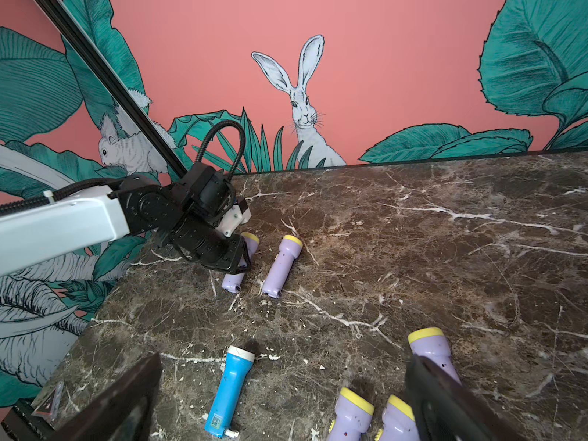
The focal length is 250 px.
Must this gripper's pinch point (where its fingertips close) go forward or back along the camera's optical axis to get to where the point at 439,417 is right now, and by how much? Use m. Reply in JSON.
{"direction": "back", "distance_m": 0.017}

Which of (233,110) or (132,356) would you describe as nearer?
(132,356)

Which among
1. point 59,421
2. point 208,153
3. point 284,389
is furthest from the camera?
point 208,153

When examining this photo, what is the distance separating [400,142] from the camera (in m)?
0.61

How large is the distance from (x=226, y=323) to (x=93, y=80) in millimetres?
728

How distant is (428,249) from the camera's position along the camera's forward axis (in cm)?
45.6

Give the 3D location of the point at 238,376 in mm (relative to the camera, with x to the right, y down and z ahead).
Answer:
(-91, 236, 391)

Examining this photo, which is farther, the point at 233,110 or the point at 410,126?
the point at 233,110

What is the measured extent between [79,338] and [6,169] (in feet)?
1.33

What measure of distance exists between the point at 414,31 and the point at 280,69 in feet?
0.89

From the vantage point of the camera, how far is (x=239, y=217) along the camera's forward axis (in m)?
0.49

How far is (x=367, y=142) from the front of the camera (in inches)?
25.11

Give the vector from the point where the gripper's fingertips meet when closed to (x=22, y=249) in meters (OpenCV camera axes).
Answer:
(-0.283, -0.024, 0.152)

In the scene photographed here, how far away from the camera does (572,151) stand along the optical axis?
48.9 cm

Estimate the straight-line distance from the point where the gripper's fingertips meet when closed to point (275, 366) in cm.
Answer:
36.9

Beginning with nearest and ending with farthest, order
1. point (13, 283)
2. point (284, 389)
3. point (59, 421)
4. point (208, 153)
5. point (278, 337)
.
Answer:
point (284, 389) → point (278, 337) → point (59, 421) → point (13, 283) → point (208, 153)

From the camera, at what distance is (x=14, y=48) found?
21.08 inches

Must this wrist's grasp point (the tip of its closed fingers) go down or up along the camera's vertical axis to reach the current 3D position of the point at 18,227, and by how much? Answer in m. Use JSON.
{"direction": "up", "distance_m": 0.047}

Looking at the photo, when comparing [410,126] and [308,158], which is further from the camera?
[308,158]

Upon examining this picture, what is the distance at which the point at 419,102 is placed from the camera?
540 millimetres

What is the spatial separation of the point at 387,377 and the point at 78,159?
855mm

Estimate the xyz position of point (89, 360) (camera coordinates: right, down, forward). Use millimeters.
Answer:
(-480, 306, 547)

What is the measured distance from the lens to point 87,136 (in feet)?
2.17

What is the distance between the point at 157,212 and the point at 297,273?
0.950ft

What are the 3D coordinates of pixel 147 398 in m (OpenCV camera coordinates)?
(-0.051, 0.058, 0.082)

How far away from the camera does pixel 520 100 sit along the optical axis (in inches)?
19.20

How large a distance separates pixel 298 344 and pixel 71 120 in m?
0.77
